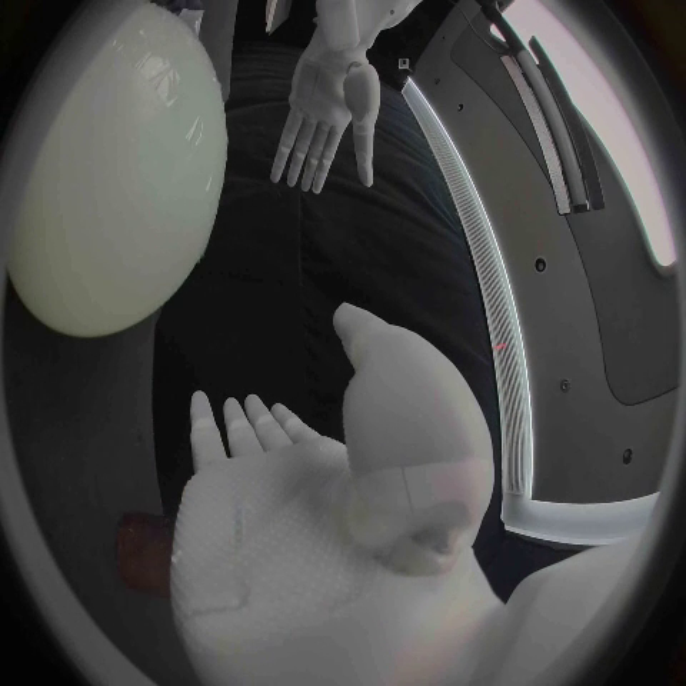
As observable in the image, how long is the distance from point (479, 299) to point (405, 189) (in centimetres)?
85.4

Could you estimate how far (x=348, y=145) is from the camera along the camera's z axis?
3.226 ft

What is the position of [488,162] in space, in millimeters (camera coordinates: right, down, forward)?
(1194, -1148, 1010)

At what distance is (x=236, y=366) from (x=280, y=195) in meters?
0.591

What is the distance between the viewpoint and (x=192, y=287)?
51.4 centimetres

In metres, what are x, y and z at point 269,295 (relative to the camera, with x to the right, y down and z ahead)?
(-0.232, -0.127, 0.623)

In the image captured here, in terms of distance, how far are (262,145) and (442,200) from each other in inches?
53.96

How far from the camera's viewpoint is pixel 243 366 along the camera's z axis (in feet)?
1.800

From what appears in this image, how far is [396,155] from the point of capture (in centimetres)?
118.0

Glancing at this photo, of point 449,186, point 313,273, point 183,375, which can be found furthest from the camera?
point 449,186

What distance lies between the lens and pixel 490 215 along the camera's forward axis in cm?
109.1

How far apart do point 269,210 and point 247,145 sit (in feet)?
1.269

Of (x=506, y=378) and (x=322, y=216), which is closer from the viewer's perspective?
(x=322, y=216)

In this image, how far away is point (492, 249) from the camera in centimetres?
112.5

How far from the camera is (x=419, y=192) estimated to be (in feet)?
3.872

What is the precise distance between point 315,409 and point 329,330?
8.78 inches

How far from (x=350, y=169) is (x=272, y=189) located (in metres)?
0.494

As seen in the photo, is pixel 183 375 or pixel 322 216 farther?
pixel 322 216

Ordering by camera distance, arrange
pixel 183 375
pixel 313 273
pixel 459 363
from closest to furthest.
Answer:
pixel 183 375
pixel 313 273
pixel 459 363

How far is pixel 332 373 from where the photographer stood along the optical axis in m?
0.667

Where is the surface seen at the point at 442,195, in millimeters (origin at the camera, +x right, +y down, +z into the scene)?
(886, -1003, 1334)

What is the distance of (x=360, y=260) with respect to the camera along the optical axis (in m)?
0.819

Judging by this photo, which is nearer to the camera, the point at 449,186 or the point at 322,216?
the point at 322,216
